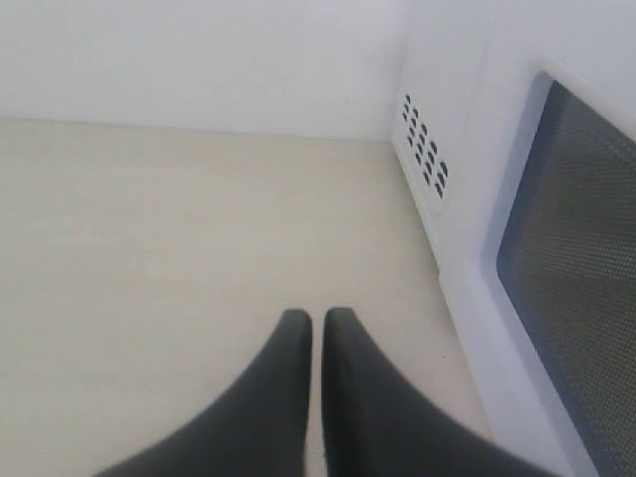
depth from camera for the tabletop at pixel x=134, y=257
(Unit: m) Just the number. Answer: 0.443
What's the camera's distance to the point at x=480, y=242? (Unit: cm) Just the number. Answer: 38.2
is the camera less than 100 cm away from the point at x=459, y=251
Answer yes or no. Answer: yes
